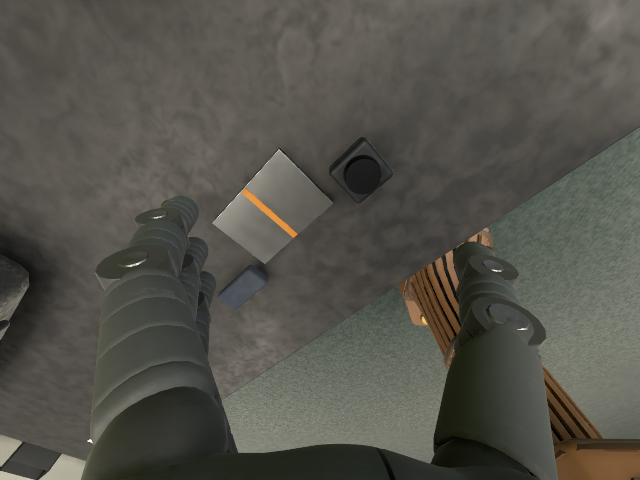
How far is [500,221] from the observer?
133.7cm

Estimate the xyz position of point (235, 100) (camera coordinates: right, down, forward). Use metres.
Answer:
(-0.145, -0.240, 0.426)

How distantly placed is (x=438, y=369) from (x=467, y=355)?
7.648 feet

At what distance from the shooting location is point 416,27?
0.376m

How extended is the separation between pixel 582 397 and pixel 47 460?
4.572 meters

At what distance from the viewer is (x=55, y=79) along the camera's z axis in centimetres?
41.3

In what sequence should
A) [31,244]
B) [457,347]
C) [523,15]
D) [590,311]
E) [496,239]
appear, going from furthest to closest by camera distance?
1. [590,311]
2. [496,239]
3. [31,244]
4. [523,15]
5. [457,347]

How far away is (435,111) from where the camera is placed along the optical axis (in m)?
0.431

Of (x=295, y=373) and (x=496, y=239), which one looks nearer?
(x=496, y=239)

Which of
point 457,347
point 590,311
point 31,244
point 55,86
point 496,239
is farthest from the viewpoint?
point 590,311

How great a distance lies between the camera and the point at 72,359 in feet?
2.555

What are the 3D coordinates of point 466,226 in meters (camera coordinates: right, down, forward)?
(0.319, -0.029, 0.540)

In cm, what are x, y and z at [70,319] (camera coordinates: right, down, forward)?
(-69.6, 22.2, 69.1)

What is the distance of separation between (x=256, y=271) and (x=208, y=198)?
0.193 metres

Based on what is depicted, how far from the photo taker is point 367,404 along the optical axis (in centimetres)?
223.6

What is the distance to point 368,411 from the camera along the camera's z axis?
2.294 metres

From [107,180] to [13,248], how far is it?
0.331 m

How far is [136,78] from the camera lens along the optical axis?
1.349 feet

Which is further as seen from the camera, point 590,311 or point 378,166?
point 590,311

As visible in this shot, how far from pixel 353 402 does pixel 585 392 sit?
1.975m

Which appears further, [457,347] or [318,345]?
[318,345]

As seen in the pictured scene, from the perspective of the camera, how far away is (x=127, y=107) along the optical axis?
1.419ft

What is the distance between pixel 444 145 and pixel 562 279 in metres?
1.706
